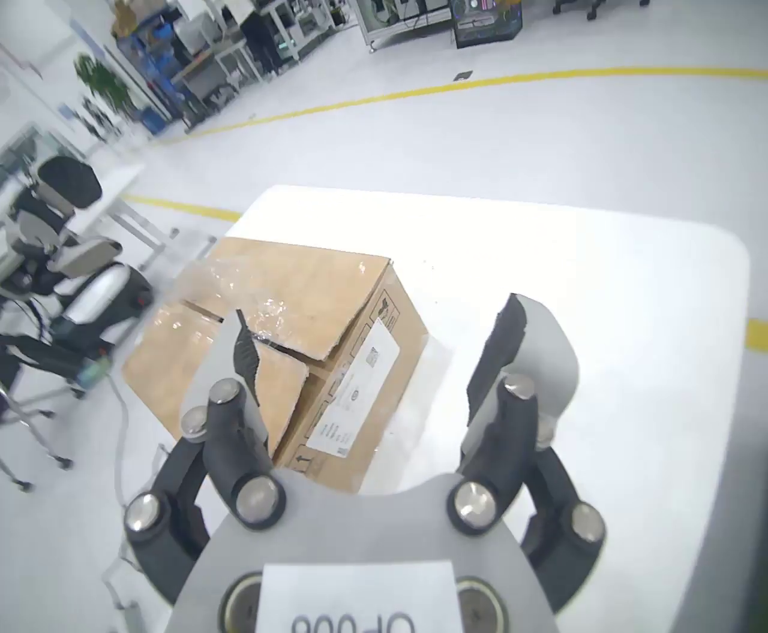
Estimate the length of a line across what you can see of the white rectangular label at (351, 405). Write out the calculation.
Actual span ≈ 13.2 cm
Edges: (325, 452), (391, 335)
Apparent span = √((391 − 325)² + (452 − 335)²) = 134 px
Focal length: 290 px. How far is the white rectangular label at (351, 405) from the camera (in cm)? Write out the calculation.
Depth = focal length × actual span / apparent span = 290 × 13.2 / 134 = 28.6 cm
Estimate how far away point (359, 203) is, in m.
0.621
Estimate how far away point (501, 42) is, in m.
2.020
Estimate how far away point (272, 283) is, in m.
0.326
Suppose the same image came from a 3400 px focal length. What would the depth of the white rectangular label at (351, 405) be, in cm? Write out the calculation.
Depth = focal length × actual span / apparent span = 3400 × 13.2 / 134 = 334.9 cm
